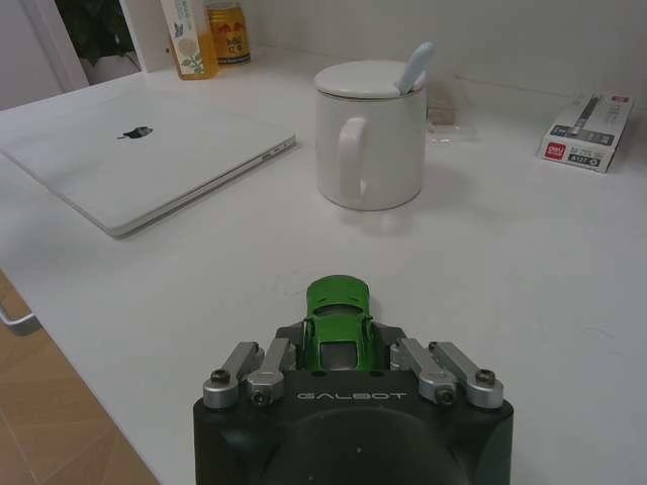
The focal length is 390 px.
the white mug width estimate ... 82 mm
